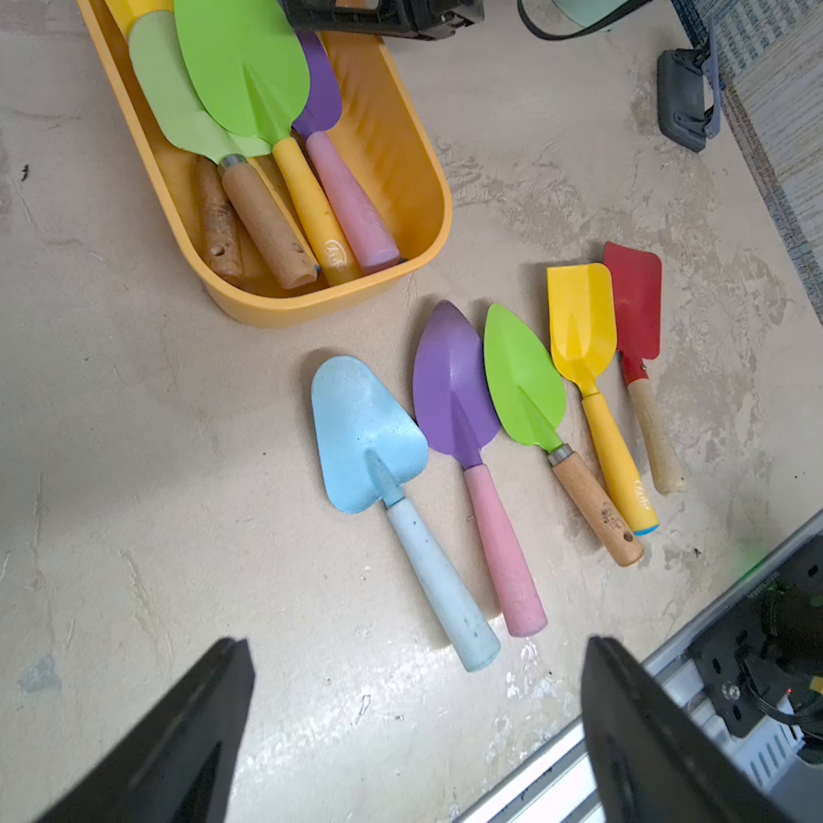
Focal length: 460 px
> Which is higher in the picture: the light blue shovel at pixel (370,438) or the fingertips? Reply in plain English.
The light blue shovel at pixel (370,438) is higher in the picture.
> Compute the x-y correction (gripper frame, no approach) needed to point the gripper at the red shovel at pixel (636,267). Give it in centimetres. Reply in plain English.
19.1 cm to the right and 0.3 cm up to line up with the red shovel at pixel (636,267).
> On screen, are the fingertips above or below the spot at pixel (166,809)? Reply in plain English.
In the photo, the fingertips are above the spot at pixel (166,809).
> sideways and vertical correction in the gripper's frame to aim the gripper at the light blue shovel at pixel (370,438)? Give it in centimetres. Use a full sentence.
It's 3.1 cm to the left and 6.7 cm down in the gripper's frame.
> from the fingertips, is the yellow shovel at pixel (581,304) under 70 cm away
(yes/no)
Yes.
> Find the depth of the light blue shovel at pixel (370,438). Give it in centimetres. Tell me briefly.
The depth is 29.7 cm.
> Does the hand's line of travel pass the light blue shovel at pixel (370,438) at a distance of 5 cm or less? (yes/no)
No.
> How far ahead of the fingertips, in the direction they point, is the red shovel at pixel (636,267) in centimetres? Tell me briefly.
The red shovel at pixel (636,267): 34.9 cm.
